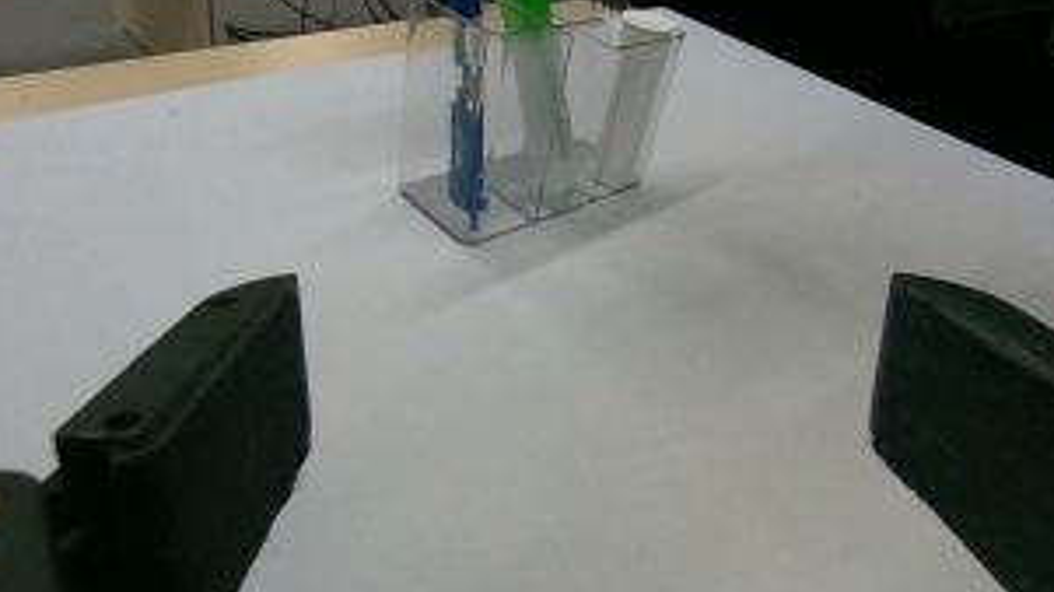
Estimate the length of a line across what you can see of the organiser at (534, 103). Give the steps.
Physical size: about 13.0 cm
Edge pixels: (404, 103), (663, 103)
Apparent size = 663 - 404 = 259 px
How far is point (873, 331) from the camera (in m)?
0.347
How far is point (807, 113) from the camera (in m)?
0.550
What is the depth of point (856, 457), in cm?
28.1
